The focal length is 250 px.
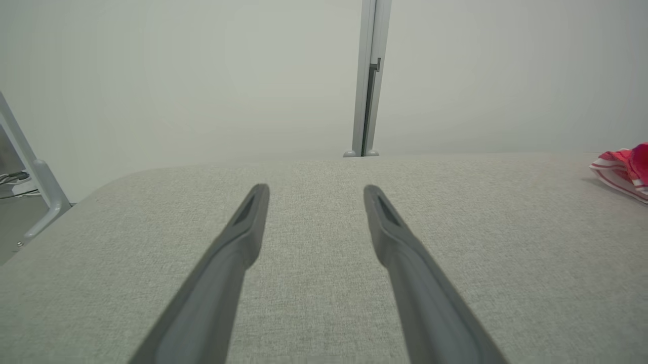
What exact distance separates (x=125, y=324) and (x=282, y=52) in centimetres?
61.1

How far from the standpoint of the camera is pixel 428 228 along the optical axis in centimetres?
27.3

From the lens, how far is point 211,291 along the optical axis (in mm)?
61

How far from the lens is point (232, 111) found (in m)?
0.691

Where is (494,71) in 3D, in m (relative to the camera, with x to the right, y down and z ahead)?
(0.465, -0.280, 0.669)

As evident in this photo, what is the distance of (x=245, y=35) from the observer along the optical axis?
23.62 inches

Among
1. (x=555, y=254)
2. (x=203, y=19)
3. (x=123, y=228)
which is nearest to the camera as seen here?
(x=555, y=254)

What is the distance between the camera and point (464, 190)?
1.119 ft

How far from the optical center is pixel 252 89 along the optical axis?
66.4 cm

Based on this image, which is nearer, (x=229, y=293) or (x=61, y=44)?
(x=229, y=293)

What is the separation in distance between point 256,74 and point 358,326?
0.627m

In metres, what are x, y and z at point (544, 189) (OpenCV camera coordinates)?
(0.313, 0.023, 0.345)

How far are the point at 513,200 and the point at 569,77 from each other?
26.17 inches

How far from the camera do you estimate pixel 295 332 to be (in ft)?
0.602

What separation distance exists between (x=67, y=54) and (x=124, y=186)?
0.503 m

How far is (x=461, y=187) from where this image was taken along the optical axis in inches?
13.72

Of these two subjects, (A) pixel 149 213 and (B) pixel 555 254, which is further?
(A) pixel 149 213
